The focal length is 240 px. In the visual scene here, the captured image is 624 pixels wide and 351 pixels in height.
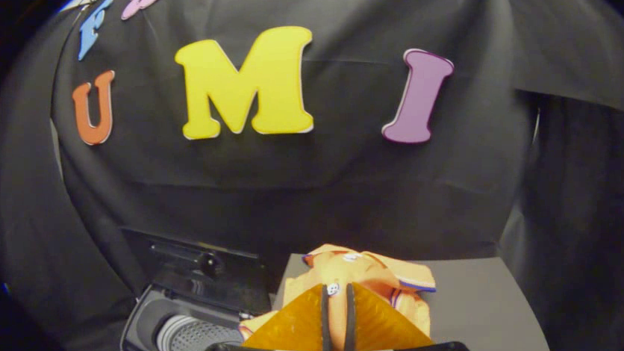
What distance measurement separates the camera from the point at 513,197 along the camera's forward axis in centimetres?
54.6

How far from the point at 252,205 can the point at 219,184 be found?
125 millimetres

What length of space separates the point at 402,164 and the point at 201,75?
590 millimetres

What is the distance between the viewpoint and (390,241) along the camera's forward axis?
0.691 m

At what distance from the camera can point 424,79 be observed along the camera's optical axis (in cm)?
47.7

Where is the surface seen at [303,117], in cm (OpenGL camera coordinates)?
(-2.3, 15.7, -55.7)

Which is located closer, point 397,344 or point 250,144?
point 397,344

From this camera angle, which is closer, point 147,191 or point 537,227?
point 537,227

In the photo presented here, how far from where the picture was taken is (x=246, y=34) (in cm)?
47.1

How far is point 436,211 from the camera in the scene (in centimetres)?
62.2

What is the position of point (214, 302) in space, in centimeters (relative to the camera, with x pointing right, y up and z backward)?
(-23.9, -32.9, -44.9)

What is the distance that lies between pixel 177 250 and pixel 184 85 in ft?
1.558

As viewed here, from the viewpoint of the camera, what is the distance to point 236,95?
545 mm

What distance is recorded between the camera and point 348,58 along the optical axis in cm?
48.3

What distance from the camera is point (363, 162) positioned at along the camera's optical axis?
59.6 cm

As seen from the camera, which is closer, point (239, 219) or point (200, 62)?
point (200, 62)

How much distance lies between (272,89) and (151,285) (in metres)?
0.660

